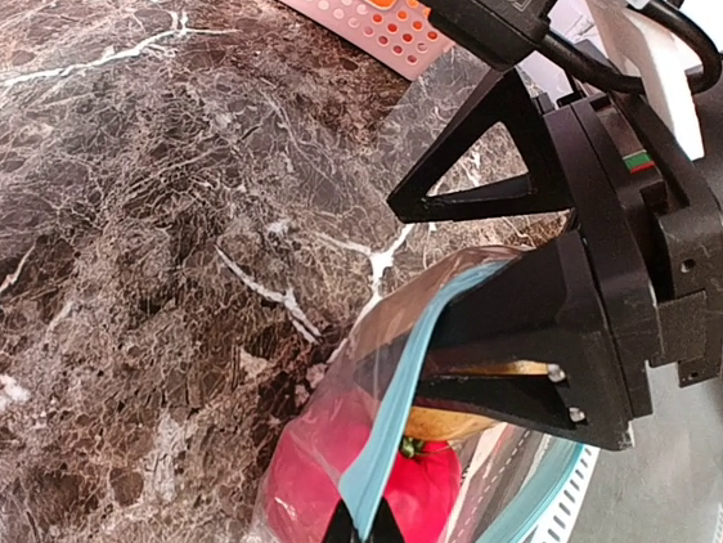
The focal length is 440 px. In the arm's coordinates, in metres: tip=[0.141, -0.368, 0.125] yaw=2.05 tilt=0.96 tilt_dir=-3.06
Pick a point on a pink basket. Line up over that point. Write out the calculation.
Pink basket: pixel (396, 34)
Going straight down, the gripper lands at: (243, 493)
Error right in the picture ≈ 0.079 m
Error up in the picture ≈ 0.328 m
Picture right, in the arm's axes = (cos(yaw), sin(yaw)) = (cos(2.05), sin(2.05)) = (-0.461, 0.887)
Picture up, in the arm's axes = (-sin(yaw), cos(yaw)) = (-0.887, -0.461)
Move = error right · picture right + error up · picture up = 0.079 · (-0.461, 0.887) + 0.328 · (-0.887, -0.461) = (-0.327, -0.081) m
Goal = tip + move = (0.141, -0.368) + (-0.327, -0.081) = (-0.186, -0.449) m
Length of the move = √((-0.327)² + (-0.081)²) = 0.337 m
Lined up before moving (within 0.02 m)? 0.337 ≥ 0.02, so no
